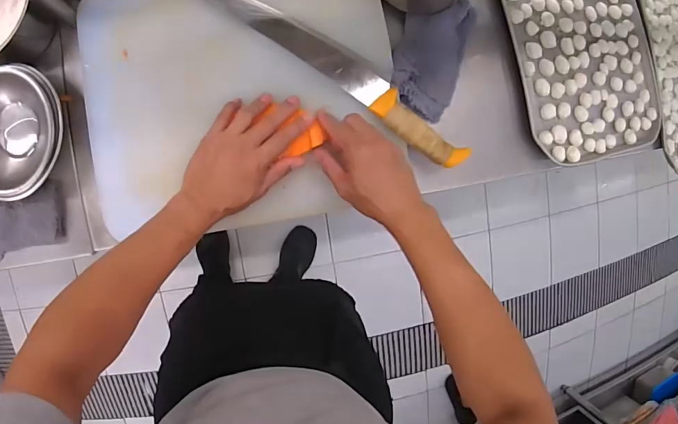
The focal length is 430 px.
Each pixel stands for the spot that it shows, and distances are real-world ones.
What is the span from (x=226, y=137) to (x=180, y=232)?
0.379 ft

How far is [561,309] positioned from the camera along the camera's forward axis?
5.512ft

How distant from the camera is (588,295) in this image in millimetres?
1691

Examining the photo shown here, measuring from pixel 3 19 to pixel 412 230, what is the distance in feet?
1.939

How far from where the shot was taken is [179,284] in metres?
1.238

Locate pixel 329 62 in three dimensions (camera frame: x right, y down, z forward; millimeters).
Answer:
(-9, -179, 494)

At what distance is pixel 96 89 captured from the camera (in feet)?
1.486

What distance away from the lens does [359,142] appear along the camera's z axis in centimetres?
45.3

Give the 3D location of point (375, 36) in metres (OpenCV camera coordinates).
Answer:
(0.049, -0.217, 0.497)

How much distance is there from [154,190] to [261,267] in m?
0.897

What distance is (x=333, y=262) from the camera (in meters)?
1.406

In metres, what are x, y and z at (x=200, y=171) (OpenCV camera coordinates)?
(-0.151, -0.044, 0.449)

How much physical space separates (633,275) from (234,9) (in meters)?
2.048

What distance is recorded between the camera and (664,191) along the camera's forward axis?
1.672 m

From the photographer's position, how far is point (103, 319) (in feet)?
1.046

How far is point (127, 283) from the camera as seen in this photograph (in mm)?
360
